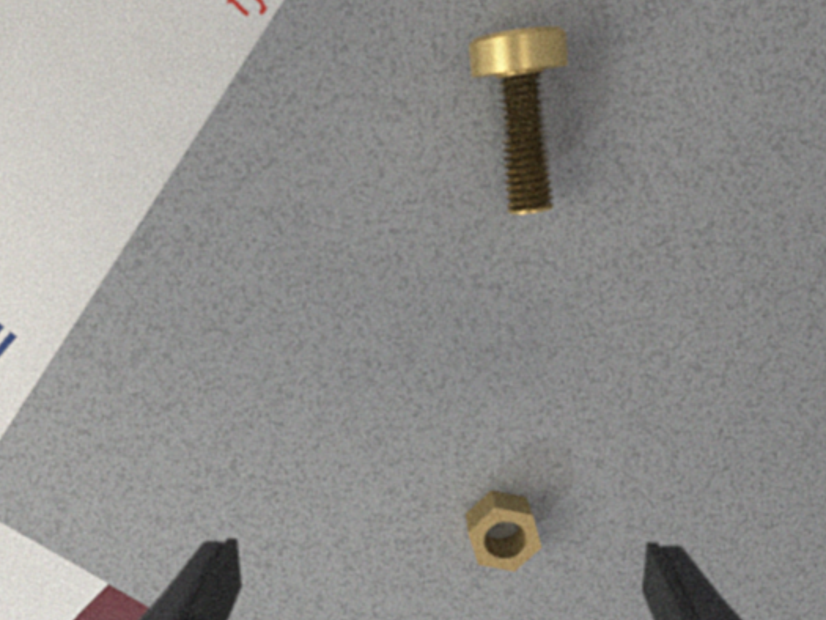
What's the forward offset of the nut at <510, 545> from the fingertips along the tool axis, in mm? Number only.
79
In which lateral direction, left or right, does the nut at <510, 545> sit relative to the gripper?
right
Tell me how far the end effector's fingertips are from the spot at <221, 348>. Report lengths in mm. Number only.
102
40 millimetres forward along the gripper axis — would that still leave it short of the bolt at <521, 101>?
Yes.
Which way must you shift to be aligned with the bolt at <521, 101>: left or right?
right
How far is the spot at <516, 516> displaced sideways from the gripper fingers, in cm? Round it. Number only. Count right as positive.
+2
